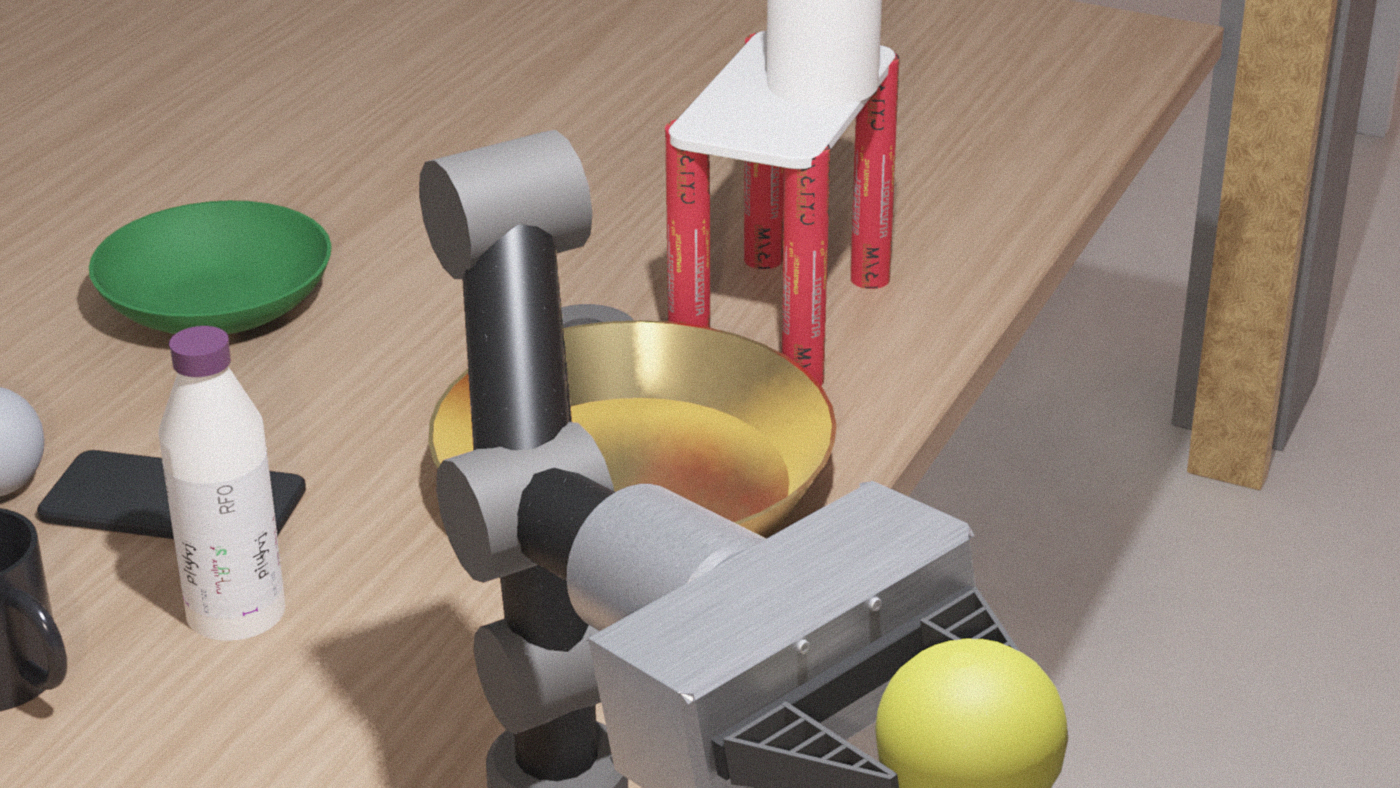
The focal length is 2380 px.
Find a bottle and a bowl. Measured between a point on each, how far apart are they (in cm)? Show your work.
Bottle: at (219, 493), depth ~ 124.8 cm
Bowl: at (211, 265), depth ~ 164.4 cm
Difference in the image plane ~ 16.5 cm
Depth difference = 164.4 - 124.8 = 39.6 cm
Straight-line distance = sqrt(difference in the image plane**2 + depth difference**2) = sqrt(16.5**2 + 39.6**2) = 42.9 cm
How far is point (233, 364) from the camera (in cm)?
154.4
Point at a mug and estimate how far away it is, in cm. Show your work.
Position in the image: (26, 617)
Opposite edges: (33, 698), (34, 526)
Span in pixels = sqrt((34 - 33)**2 + (698 - 526)**2) = 172 px
Real span ~ 9.3 cm
Distance = focal length * real span / span in pixels = 2380 * 9.3 / 172 = 128.7 cm
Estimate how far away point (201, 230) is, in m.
1.65
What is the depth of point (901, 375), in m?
1.53
